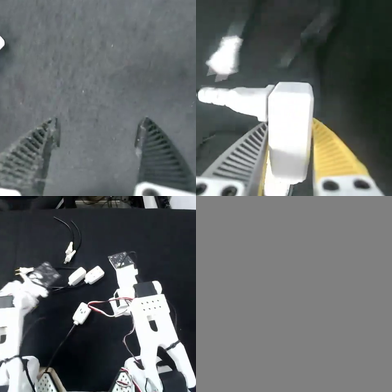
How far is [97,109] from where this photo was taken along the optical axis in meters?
0.189

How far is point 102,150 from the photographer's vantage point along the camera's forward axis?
201 mm

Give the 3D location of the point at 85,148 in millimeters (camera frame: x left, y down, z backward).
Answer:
(12, 47, -199)

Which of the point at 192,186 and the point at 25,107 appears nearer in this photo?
the point at 192,186

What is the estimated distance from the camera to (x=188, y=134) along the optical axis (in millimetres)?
201

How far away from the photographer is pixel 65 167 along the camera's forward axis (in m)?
0.204

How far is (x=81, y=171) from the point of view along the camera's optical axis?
8.11 inches

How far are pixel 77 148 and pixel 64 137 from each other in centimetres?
1.7

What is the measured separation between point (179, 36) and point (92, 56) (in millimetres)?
70

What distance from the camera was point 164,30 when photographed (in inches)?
6.86

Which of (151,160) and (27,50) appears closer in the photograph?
(151,160)

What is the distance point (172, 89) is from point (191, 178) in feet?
0.365

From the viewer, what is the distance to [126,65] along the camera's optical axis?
0.180 meters

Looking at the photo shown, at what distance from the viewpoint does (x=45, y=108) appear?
187 mm

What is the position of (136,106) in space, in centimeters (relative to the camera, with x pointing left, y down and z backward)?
(-3.3, 0.7, -19.1)

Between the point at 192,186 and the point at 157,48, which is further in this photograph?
the point at 157,48

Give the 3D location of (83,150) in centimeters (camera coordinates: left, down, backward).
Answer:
(1.3, 4.8, -20.0)

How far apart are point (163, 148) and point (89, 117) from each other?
0.096 meters

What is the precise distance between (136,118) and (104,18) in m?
0.089

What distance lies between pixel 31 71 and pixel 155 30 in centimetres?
10.6

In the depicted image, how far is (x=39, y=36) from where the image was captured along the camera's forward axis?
0.170 metres
